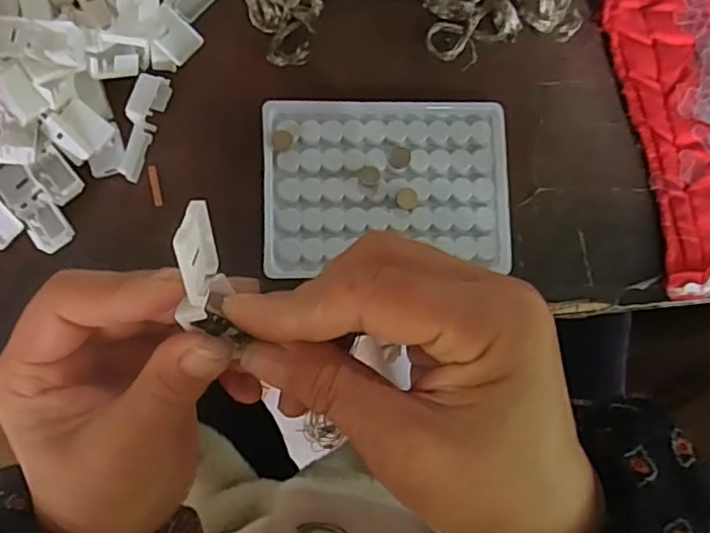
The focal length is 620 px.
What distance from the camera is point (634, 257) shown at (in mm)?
352

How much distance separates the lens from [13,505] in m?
0.220

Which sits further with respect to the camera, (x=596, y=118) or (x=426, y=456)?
(x=596, y=118)

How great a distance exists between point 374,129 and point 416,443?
7.89 inches

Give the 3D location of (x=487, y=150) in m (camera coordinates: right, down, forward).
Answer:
(0.072, -0.063, 0.341)

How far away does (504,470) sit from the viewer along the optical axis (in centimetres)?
17.8

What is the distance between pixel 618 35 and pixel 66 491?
358 millimetres

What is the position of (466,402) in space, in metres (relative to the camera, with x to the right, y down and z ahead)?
(0.031, 0.039, 0.177)

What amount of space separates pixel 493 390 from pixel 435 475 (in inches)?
1.16

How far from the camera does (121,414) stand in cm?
20.1

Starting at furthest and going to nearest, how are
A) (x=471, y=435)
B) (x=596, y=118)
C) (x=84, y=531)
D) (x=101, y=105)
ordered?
(x=596, y=118) > (x=101, y=105) > (x=84, y=531) > (x=471, y=435)

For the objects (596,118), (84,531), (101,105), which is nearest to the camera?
(84,531)

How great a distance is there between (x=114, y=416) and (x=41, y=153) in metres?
0.175

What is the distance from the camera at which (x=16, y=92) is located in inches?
11.49

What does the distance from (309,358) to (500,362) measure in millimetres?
57

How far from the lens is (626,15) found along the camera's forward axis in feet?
1.178

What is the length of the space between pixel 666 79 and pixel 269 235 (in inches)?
9.50

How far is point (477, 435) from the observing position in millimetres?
176

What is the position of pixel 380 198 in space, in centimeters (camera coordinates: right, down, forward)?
(1.3, -3.6, 33.0)

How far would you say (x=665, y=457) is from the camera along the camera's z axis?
0.206 meters

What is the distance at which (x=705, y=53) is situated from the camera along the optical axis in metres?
0.364

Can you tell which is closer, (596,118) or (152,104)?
(152,104)
